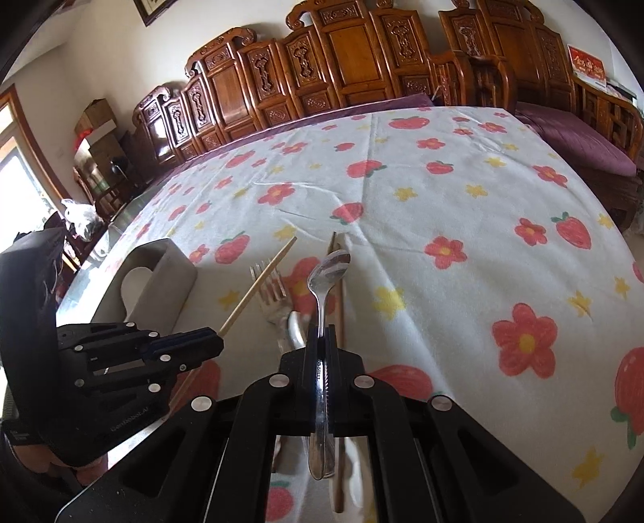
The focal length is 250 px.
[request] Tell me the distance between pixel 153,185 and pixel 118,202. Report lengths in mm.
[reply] 368mm
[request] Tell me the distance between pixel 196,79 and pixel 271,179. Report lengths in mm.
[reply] 1357mm
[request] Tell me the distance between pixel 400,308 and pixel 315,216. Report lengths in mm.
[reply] 146mm
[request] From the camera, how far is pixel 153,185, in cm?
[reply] 133.1cm
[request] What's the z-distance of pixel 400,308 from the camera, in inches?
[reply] 6.6in
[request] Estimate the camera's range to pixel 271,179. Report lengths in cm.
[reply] 37.0cm
